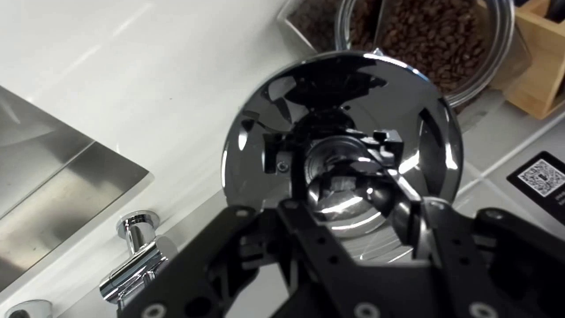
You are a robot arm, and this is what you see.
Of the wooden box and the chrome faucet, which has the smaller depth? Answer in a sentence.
It's the wooden box.
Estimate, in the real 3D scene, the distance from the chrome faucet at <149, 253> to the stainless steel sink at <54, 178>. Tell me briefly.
Best guess: 13.4cm.
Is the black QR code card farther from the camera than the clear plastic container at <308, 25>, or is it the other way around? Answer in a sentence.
The black QR code card is more distant.
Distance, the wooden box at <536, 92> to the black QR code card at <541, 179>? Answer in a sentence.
My estimate is 9.0cm.
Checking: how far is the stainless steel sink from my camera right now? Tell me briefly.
36.0cm, roughly.
